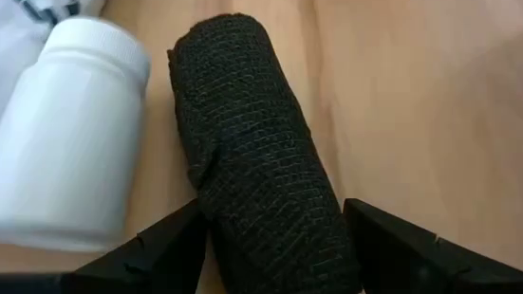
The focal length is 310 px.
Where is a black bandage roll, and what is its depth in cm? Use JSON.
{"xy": [257, 166], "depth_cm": 8.5}
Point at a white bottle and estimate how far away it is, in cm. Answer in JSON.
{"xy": [58, 137], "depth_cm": 8.3}
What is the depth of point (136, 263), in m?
0.061
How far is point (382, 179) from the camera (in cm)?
13.1
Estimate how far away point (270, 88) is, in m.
0.095
